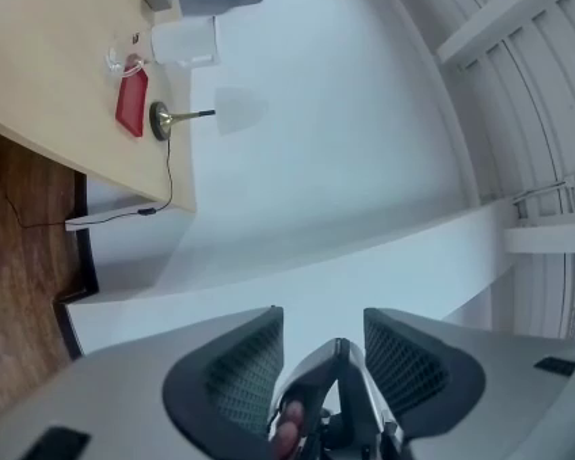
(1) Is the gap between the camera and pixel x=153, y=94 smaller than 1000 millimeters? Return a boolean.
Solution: True
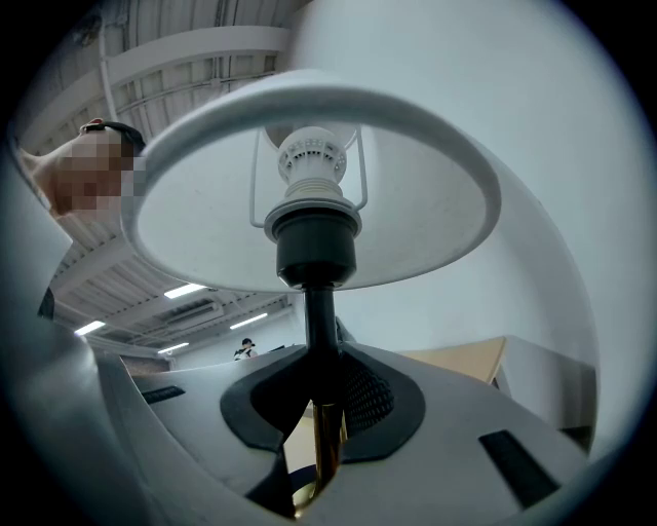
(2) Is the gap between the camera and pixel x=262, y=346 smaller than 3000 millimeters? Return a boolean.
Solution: False
